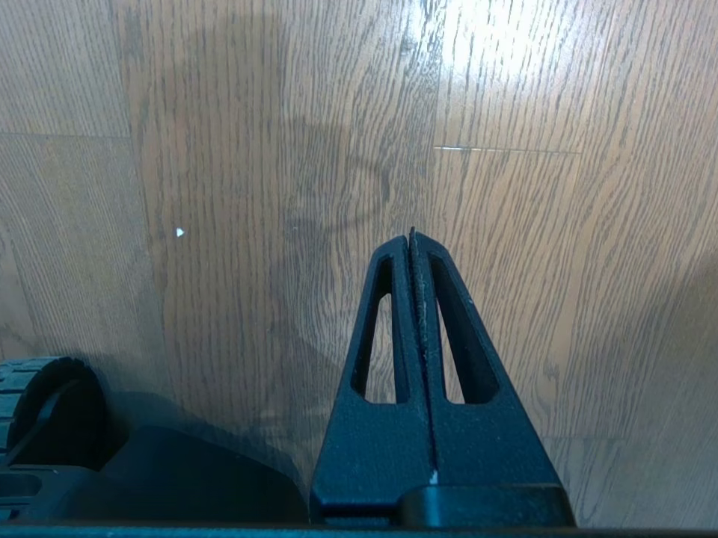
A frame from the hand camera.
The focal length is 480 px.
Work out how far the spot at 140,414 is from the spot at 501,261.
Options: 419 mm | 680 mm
419 mm
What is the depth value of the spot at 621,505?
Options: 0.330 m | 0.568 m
0.568 m
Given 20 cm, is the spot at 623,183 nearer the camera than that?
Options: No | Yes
No
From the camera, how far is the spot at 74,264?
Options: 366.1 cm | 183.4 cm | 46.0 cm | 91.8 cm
46.0 cm
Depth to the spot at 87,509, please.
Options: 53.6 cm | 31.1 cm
31.1 cm
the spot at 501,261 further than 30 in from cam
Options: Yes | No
No
